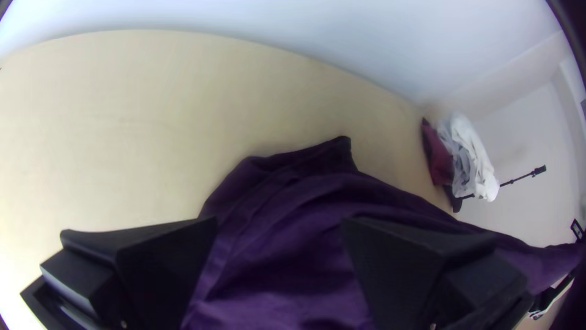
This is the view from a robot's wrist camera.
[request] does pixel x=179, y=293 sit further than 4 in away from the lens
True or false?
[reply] False.
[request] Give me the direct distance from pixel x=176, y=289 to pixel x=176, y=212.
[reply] ~4.6 in
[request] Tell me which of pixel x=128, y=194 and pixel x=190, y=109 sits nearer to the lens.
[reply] Pixel x=128, y=194 is closer.
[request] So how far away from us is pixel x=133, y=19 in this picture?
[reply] Estimated at 9.7 in.
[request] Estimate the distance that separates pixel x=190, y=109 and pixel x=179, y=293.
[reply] About 7.3 in apart.
